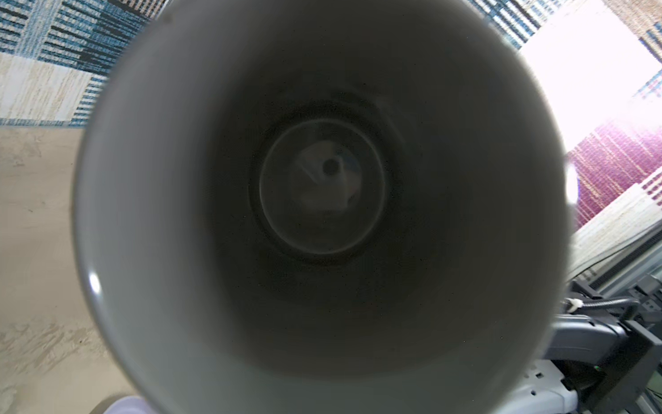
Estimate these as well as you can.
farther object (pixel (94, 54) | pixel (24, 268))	pixel (94, 54)
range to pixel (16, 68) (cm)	42.3
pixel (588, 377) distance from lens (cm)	39.6
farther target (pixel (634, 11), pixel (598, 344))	pixel (634, 11)
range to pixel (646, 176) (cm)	64.2
